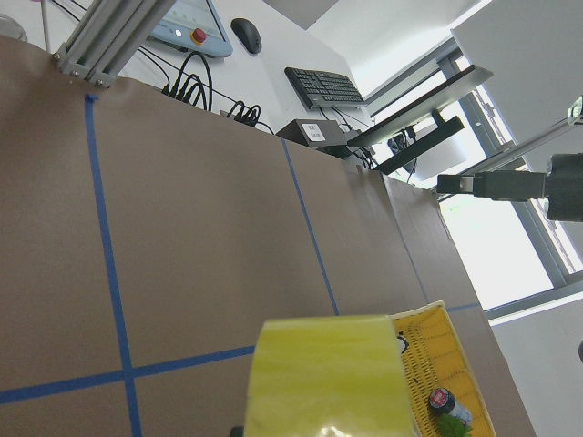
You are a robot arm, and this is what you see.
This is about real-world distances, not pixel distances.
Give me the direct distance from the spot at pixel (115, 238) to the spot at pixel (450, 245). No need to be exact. I'd say 114 centimeters.
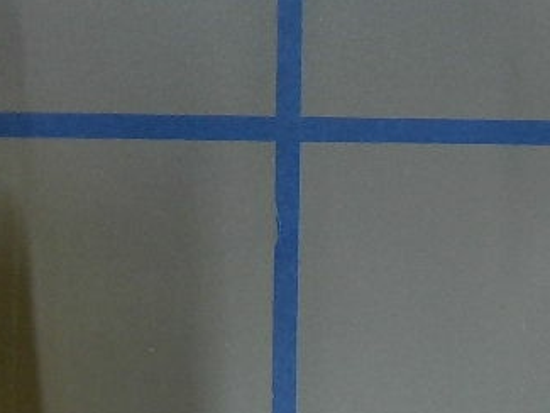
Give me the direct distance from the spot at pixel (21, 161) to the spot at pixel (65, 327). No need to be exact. I'd say 7 centimeters.
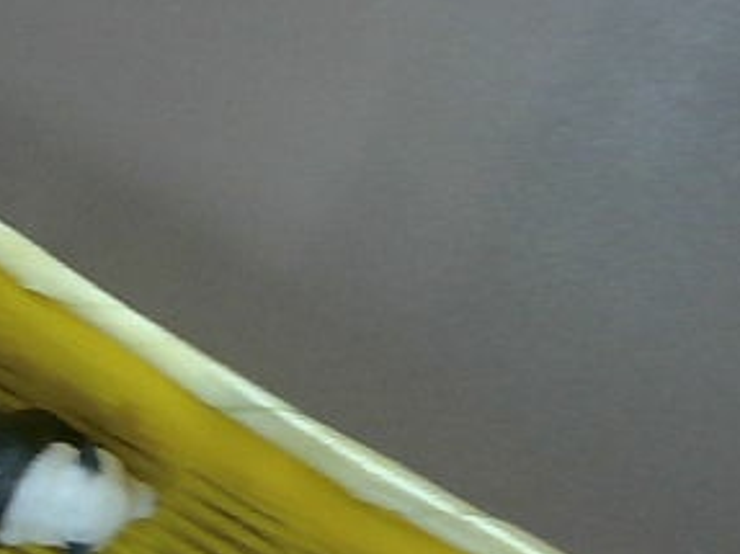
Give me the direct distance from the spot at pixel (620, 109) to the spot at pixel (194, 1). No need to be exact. I'd say 13 centimeters.
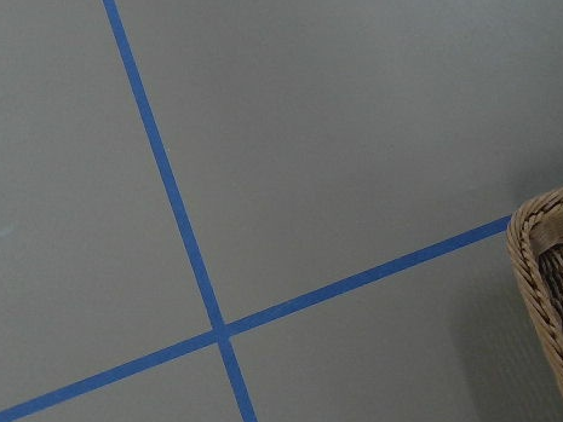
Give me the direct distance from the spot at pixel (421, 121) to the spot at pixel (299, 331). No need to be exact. I'd say 20 centimeters.
